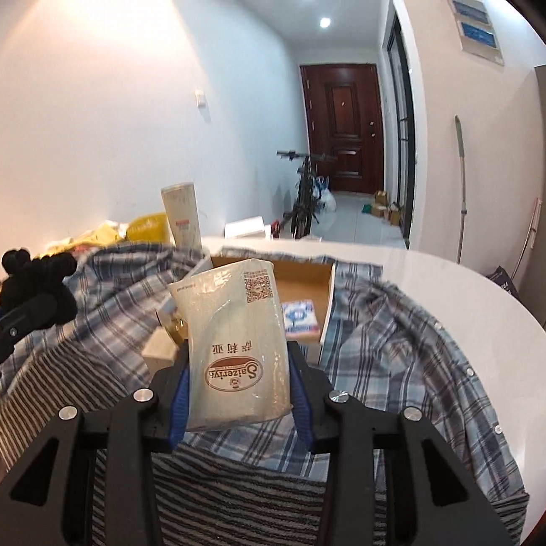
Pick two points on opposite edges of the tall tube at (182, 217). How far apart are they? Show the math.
Physical size ≈ 7.2 cm
Edge pixels: (168, 221), (197, 215)
Size in pixels = √((197 - 168)² + (221 - 215)²) = 30 px
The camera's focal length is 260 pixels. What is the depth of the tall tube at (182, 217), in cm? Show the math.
Depth = focal length · physical size / size in pixels = 260 · 7.2 / 30 = 62.4 cm
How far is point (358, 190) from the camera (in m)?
3.62
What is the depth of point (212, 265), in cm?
50.8
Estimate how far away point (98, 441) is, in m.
0.06
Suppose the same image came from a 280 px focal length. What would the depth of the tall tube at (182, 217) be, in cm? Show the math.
Depth = focal length · physical size / size in pixels = 280 · 7.2 / 30 = 67.2 cm
